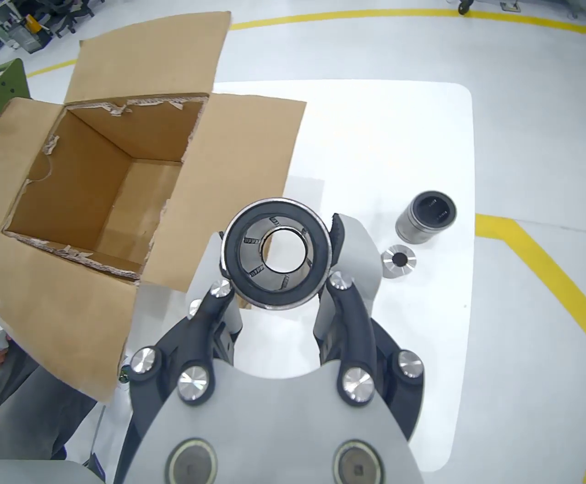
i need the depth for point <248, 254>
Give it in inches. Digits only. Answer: 4.1
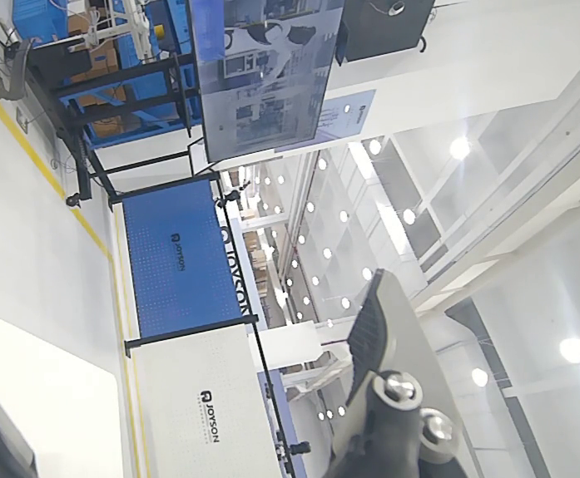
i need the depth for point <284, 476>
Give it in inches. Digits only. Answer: 112.4
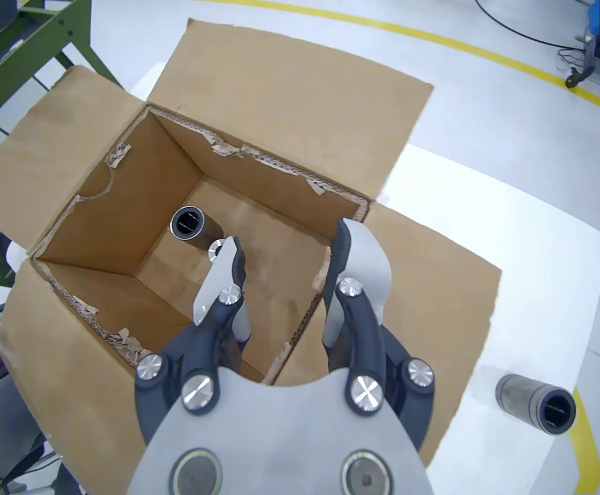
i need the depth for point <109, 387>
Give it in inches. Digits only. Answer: 7.0
